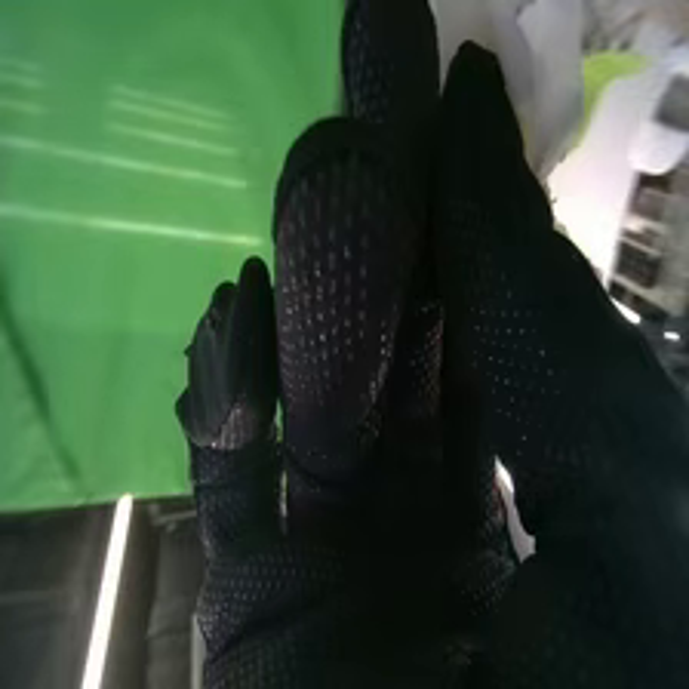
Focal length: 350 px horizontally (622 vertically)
Using depth, how far is the spot at pixel (207, 161) from the spot at pixel (23, 610)? Use metres. Number only.

2.05

Using depth, how far is the spot at pixel (173, 549) from the spot at pixel (118, 296)? Use metres. Number only.

1.95

Using depth, how far is the spot at pixel (641, 59) from the spot at pixel (152, 644)? Use metres. Number only.

3.94

Quick one: the spot at pixel (207, 161) or the spot at pixel (173, 549), which is farther out from the camera?

spot at pixel (173, 549)

depth from camera for the spot at pixel (118, 296)
Use metres. Number only.

1.09

Pick the farther one: the spot at pixel (23, 610) or the spot at pixel (152, 644).

spot at pixel (152, 644)

Looking at this photo, what's the depth of the spot at pixel (139, 44)? Use metres. Number only.

0.94

